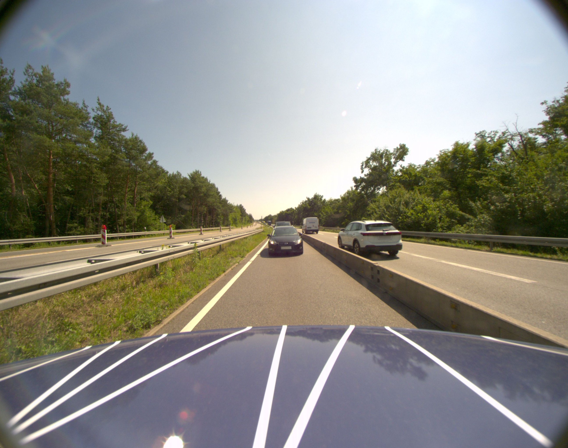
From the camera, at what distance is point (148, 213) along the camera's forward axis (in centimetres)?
3114

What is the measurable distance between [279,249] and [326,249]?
238 centimetres

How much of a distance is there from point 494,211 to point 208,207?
205 feet

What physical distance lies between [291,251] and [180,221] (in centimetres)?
4463

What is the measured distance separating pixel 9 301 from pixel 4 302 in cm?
4

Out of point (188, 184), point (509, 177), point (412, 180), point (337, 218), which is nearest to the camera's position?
point (509, 177)

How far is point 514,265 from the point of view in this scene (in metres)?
7.15

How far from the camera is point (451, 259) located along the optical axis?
852cm

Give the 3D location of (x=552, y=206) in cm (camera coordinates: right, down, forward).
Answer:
(1265, -93, 944)

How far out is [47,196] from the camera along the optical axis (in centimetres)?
2408

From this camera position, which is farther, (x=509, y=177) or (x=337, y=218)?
(x=337, y=218)

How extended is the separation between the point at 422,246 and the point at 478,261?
3.84m

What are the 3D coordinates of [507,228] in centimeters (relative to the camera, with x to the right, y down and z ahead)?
(1295, 13, 1159)

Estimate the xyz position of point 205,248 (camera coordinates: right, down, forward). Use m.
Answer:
(-3.04, 0.84, 7.56)

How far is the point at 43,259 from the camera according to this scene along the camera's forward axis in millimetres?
9508

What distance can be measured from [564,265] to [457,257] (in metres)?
2.79

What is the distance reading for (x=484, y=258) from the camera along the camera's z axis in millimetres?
8595

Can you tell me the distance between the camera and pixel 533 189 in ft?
41.1

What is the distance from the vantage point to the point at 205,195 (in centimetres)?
4719

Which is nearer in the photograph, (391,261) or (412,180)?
(391,261)

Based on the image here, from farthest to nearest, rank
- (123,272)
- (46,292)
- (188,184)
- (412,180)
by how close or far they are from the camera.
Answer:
(188,184), (412,180), (123,272), (46,292)

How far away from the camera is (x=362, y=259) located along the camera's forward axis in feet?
29.9

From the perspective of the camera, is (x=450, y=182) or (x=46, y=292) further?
(x=450, y=182)
